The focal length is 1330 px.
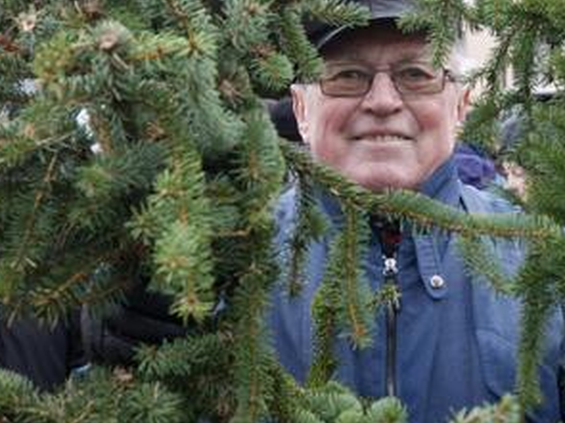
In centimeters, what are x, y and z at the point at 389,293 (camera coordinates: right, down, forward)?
(16, 13, 202)

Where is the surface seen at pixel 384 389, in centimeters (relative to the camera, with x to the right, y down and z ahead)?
(18, 32, 242)

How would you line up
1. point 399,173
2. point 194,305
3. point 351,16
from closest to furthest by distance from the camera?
point 194,305
point 351,16
point 399,173

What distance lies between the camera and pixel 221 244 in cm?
158

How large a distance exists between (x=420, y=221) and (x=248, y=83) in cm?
31

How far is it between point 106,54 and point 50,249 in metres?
0.29

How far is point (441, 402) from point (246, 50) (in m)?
1.06

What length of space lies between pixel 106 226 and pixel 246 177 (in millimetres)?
186

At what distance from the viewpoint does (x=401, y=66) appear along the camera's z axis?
243 centimetres

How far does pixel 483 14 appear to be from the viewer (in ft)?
6.29

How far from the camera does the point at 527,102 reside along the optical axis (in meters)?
2.05

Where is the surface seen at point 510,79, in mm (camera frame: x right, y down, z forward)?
(365, -212, 2108)

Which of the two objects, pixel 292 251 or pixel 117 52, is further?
pixel 292 251

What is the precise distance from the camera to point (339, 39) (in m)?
2.42

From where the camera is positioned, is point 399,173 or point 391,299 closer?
point 391,299

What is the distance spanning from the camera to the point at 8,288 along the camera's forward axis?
154cm

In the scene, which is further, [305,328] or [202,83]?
[305,328]

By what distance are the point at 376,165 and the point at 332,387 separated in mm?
736

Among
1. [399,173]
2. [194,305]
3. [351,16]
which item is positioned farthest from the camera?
[399,173]

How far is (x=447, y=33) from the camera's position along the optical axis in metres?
1.99

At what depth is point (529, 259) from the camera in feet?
6.08

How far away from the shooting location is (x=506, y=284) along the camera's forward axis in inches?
69.9

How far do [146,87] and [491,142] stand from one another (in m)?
0.83
